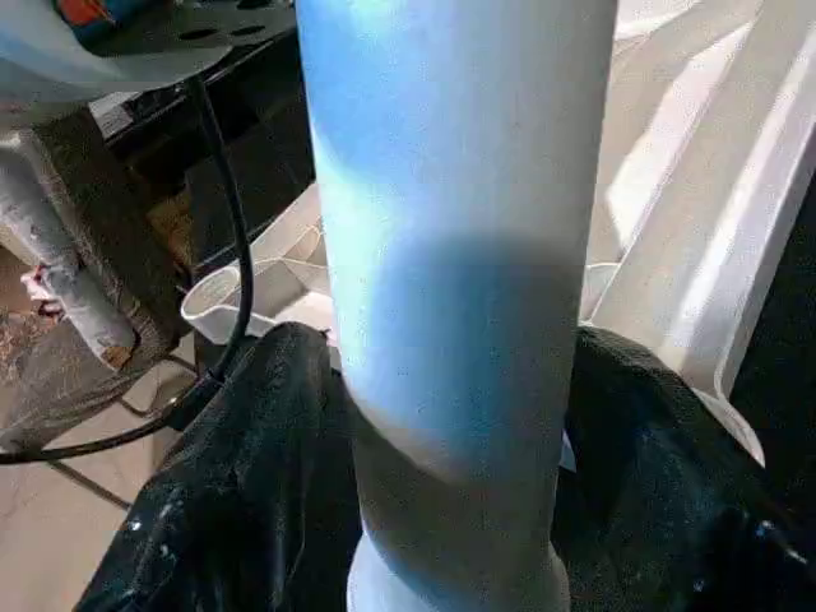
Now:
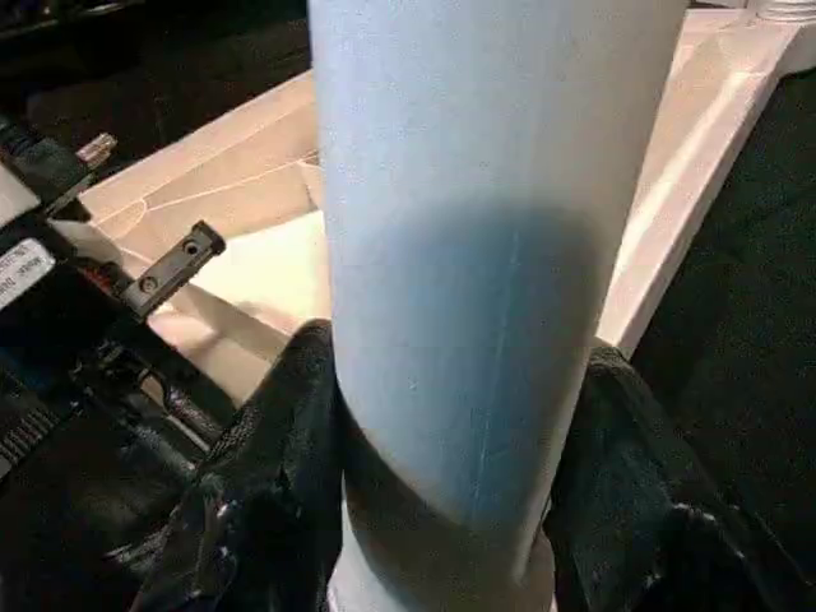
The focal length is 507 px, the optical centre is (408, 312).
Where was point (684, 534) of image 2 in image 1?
on the gripper
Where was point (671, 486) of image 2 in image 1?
on the gripper
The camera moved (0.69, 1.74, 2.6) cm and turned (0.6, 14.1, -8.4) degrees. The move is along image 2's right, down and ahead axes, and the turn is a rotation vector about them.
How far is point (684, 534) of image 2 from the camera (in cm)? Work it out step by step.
Match in image 1: it moves with the camera, so can't triangulate
Depth ≈ 5.5 cm
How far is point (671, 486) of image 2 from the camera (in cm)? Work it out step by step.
Match in image 1: it moves with the camera, so can't triangulate
Depth ≈ 5.7 cm
